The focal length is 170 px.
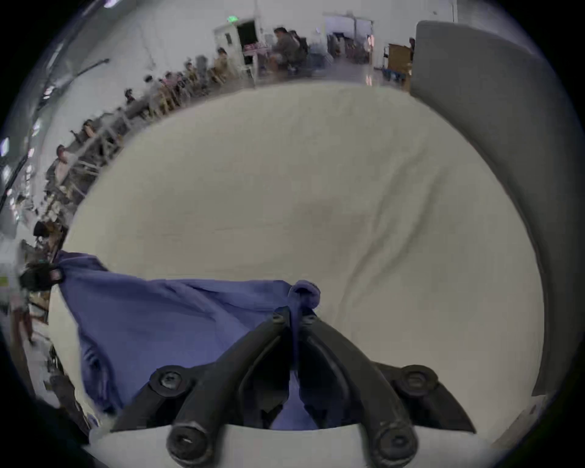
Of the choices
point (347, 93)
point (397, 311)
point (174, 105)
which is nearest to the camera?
point (397, 311)

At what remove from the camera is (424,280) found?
17.7 centimetres

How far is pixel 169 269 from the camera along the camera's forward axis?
0.23 metres

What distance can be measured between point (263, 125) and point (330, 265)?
41.2 cm

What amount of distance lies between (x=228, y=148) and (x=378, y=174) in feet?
1.09

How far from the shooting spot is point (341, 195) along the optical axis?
0.26m

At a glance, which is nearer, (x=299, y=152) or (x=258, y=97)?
(x=299, y=152)

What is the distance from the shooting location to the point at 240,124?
0.43m

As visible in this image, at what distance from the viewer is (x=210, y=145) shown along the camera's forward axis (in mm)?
391

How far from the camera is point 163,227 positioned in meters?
0.27

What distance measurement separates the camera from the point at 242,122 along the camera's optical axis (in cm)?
44.2

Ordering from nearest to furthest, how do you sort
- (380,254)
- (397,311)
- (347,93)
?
(397,311), (380,254), (347,93)

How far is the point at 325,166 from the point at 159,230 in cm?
33.4

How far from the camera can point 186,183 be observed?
12.63 inches

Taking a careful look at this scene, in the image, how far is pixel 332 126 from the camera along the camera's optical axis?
36.8 cm

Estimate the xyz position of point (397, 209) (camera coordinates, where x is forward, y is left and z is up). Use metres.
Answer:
(0.233, -0.161, 0.038)

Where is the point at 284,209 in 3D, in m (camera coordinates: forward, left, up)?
(0.254, 0.012, 0.037)

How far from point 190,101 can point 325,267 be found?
5082 mm

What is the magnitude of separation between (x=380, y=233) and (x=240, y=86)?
4.49 m

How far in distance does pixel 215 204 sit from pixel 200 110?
0.73m

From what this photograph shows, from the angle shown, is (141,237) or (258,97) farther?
(258,97)

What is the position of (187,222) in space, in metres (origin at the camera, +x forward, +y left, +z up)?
(0.266, 0.182, 0.020)
